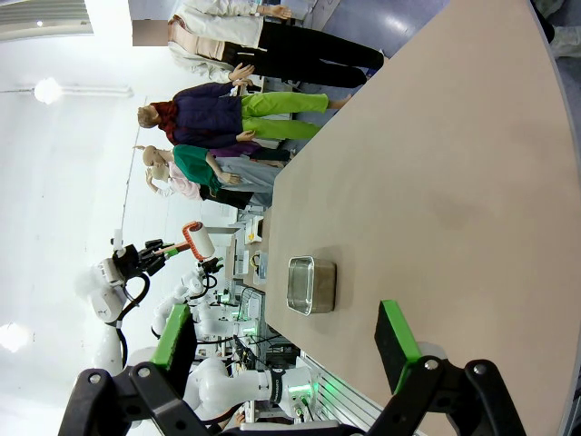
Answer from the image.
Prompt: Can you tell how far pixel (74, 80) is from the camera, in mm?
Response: 3607mm

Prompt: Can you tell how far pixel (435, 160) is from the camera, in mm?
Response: 418mm

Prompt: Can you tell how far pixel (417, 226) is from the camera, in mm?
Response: 444mm

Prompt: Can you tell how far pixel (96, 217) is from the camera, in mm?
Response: 3896mm

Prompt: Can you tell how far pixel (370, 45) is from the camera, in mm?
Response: 2349mm

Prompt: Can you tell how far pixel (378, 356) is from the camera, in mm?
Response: 494mm

